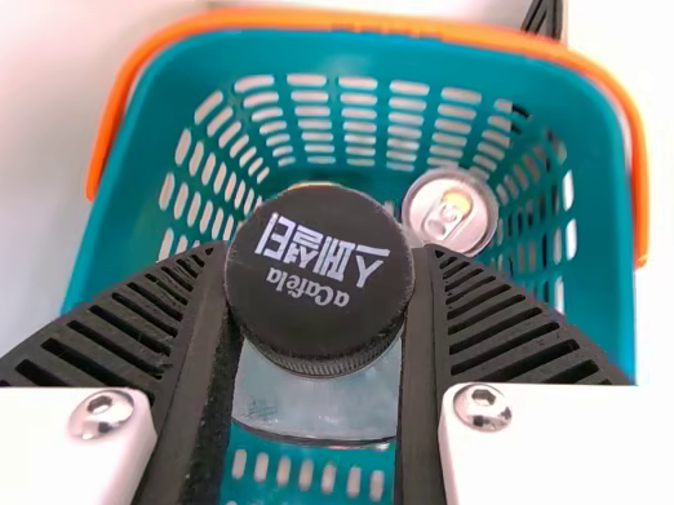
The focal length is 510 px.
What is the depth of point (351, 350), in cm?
9.7
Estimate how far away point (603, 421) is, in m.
0.07
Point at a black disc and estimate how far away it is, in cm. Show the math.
Pixel: (318, 267)
Edge pixels: (254, 213), (387, 345)
Size in pixels = sqrt((387 - 254)^2 + (345 - 213)^2) = 187 px
Physical size: about 4.0 cm
Depth = focal length * physical size / size in pixels = 510 * 4.0 / 187 = 10.9 cm
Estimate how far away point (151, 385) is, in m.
0.08
